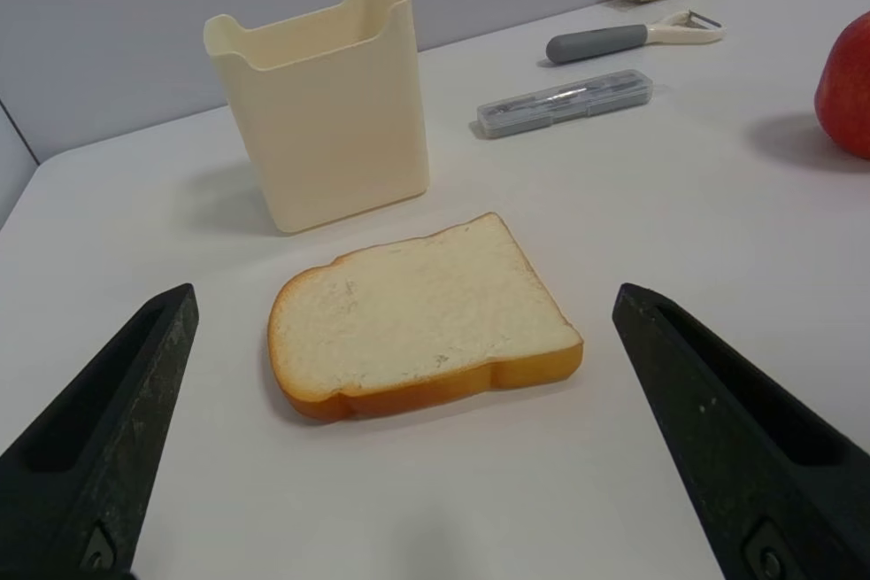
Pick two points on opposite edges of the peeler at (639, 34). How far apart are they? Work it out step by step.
Physical size ≈ 14.9 cm
Edges: (546, 47), (719, 23)
Size in the image = √((719 - 546)² + (47 - 23)²) = 175 px
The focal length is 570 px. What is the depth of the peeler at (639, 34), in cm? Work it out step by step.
Distance = focal length · physical size / size in the image = 570 · 14.9 / 175 = 48.5 cm
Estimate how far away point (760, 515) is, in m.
0.078
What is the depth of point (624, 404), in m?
0.232
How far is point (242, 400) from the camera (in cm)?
27.9
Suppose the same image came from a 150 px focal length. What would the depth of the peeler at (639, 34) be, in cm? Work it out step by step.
Distance = focal length · physical size / size in the image = 150 · 14.9 / 175 = 12.8 cm
